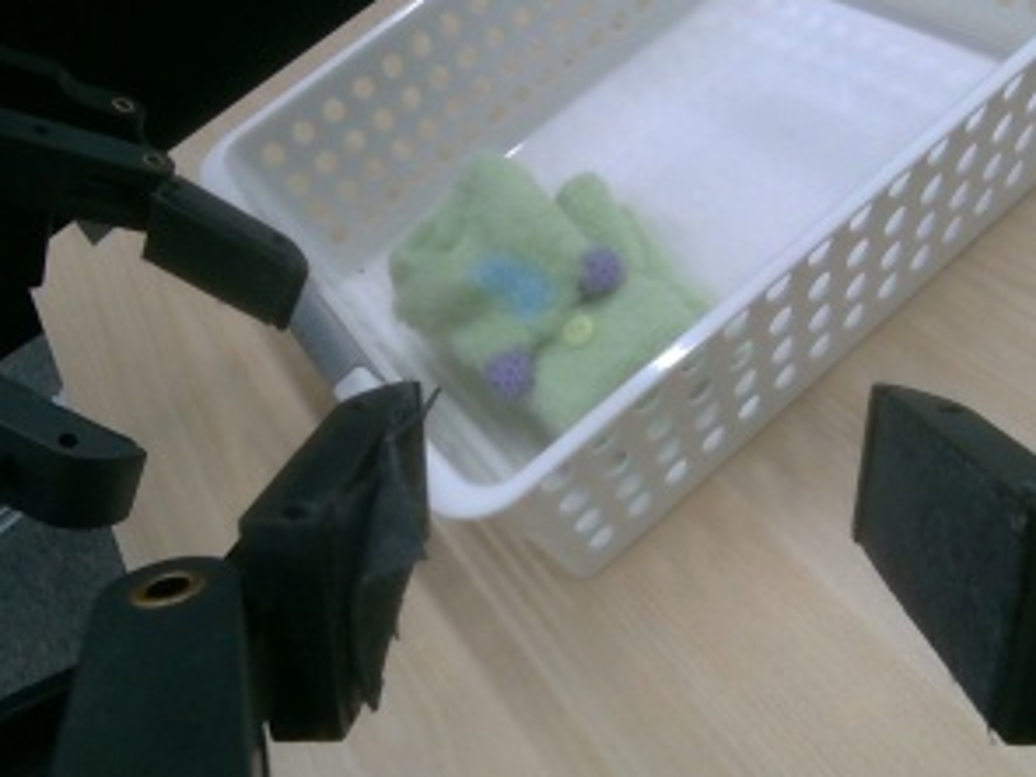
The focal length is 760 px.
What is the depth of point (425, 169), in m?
0.343
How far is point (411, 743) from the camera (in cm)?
23.2
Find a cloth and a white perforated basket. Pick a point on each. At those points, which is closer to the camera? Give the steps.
Cloth: pixel (540, 288), depth ≈ 24.6 cm
White perforated basket: pixel (817, 110), depth ≈ 31.6 cm
Compare the depths: 24.6 < 31.6
Answer: cloth
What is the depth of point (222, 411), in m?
0.333
